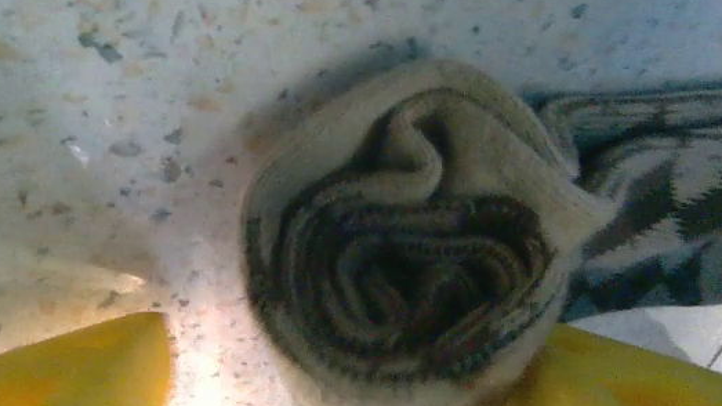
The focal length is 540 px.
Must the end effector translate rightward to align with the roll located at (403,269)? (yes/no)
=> Yes
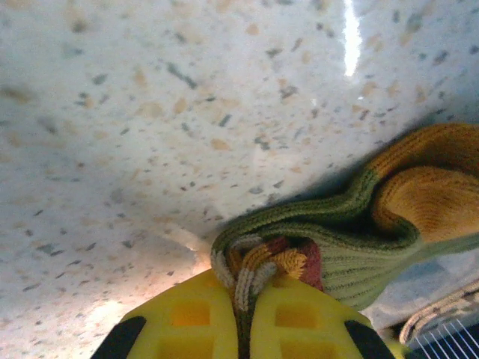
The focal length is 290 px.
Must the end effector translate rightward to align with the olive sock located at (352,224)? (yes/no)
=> Yes
